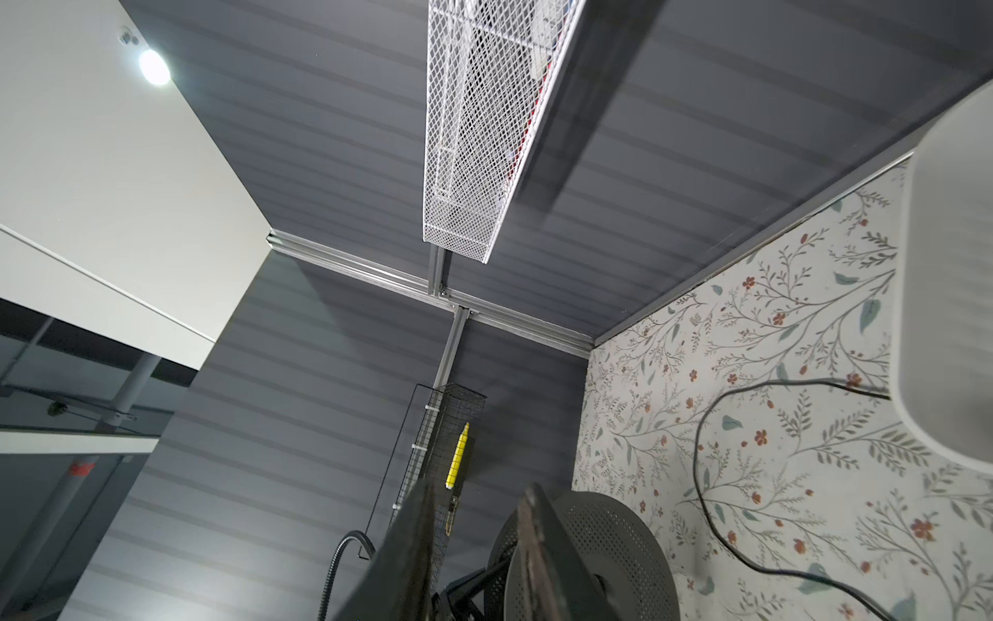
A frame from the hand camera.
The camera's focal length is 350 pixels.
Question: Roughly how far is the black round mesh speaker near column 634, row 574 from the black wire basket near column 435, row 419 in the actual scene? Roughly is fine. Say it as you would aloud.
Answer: fifty-seven centimetres

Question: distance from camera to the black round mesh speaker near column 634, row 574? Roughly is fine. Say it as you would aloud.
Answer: thirty-five centimetres

